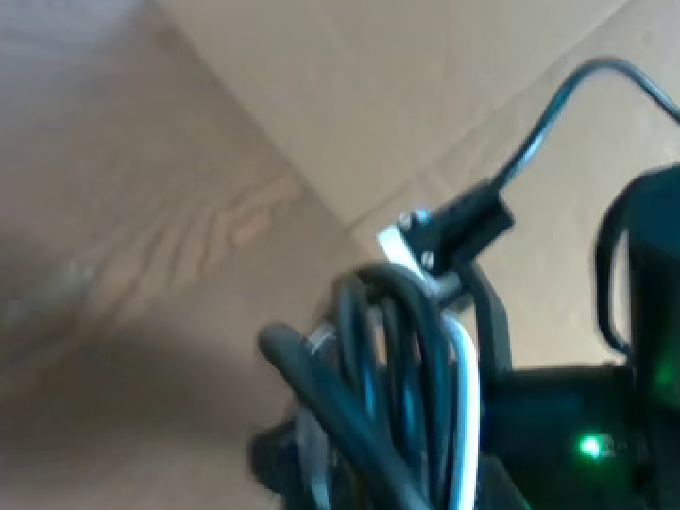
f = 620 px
Q: Find out if the surface at (x=352, y=42) is farther than 370 millimeters from the camera
(Y/N)
A: Y
Q: Find out if the surface at (x=80, y=238) is farther than 1000 millimeters from the camera
(Y/N)
A: N
Q: Find out if the surface at (x=641, y=27) is farther than 2000 millimeters from the camera
(Y/N)
A: N
Q: Find out if the surface at (x=127, y=180) is farther than 400 millimeters from the camera
(Y/N)
A: Y
Q: Find out if the surface at (x=618, y=161) is farther than 300 millimeters from the camera
(Y/N)
A: Y
Q: Find out if the surface at (x=197, y=65) is farther than 2000 millimeters from the camera
(Y/N)
A: N
